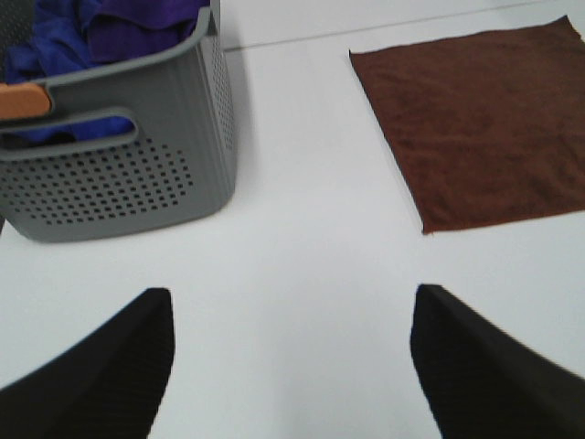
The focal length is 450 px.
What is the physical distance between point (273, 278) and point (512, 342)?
0.348 meters

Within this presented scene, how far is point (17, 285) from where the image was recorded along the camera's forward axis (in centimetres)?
44.3

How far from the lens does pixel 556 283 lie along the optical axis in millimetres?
407

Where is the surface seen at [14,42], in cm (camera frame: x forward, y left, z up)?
(53.4, 32.5, 18.4)

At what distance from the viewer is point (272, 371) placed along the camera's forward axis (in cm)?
37.1

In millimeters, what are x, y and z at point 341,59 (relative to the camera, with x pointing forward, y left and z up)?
(662, -74, 204)

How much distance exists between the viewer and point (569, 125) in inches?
21.16

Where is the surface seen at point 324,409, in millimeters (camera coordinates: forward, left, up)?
(350, -26, -161)

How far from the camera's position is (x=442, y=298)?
0.353 feet

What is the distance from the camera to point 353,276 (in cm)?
42.4

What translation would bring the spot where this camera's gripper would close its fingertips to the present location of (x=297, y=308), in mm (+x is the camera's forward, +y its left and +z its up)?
(285, -6, -67)

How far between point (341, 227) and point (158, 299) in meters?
0.366

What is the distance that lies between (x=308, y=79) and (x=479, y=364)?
58.7cm

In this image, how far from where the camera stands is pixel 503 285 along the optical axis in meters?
0.408

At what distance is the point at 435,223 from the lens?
1.497 ft

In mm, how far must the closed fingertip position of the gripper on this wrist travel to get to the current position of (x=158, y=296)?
35

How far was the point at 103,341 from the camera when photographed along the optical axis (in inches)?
3.48

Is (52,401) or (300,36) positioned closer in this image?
(52,401)

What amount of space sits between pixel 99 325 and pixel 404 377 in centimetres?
26.9

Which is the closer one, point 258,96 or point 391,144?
point 391,144

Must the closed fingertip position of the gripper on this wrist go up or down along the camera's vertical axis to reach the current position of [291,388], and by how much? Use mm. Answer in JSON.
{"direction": "down", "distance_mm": 119}

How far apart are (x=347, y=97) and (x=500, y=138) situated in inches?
7.68

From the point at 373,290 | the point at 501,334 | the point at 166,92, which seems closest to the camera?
the point at 501,334

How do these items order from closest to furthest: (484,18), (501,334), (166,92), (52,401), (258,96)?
1. (52,401)
2. (501,334)
3. (166,92)
4. (258,96)
5. (484,18)

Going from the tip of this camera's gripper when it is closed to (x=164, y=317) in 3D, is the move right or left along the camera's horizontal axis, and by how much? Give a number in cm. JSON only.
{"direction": "left", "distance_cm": 3.1}

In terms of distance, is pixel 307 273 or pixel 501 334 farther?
pixel 307 273

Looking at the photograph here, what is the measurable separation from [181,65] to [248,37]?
1.348 ft
